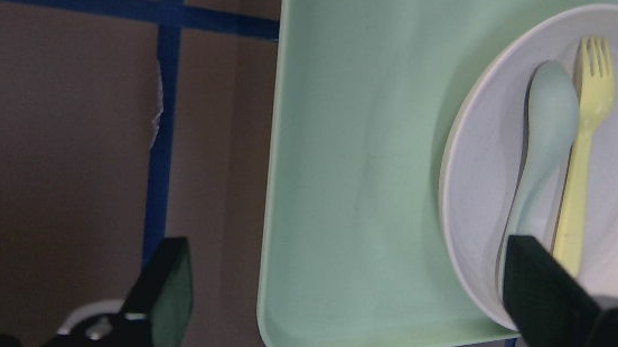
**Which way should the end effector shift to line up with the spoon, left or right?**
Right

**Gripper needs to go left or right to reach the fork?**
Right

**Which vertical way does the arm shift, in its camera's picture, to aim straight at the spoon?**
Up

